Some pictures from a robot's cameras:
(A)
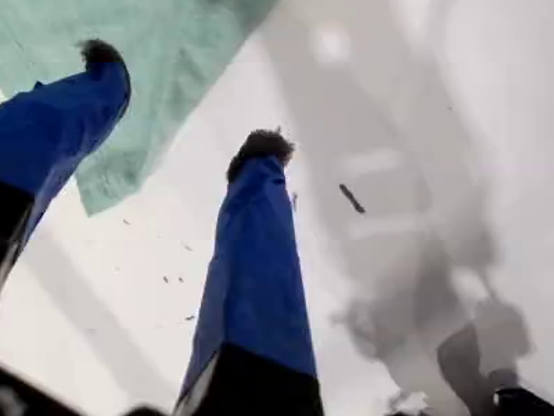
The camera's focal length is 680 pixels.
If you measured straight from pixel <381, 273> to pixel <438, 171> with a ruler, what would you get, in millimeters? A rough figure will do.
roughly 58 mm
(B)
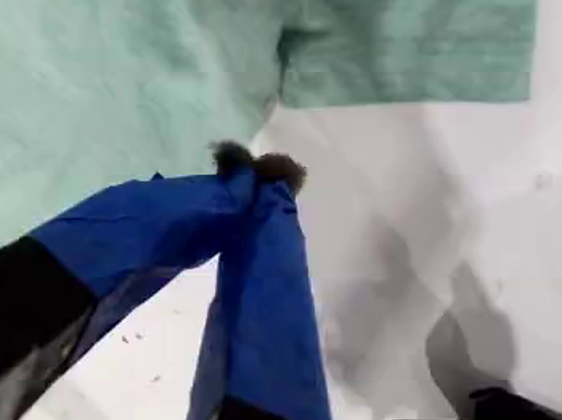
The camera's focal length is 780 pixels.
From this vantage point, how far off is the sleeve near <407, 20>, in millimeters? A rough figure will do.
Somewhere near 273 mm.
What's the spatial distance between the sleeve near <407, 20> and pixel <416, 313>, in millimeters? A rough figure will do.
Roughly 118 mm in a straight line.
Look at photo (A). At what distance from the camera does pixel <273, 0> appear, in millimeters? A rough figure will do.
Roughly 251 mm.
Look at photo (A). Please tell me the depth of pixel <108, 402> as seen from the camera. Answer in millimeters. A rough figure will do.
Depth: 410 mm.
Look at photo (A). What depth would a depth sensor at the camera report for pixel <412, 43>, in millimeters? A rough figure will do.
245 mm or so.
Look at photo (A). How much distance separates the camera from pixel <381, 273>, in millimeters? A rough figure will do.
Pixel <381, 273> sits about 303 mm away.
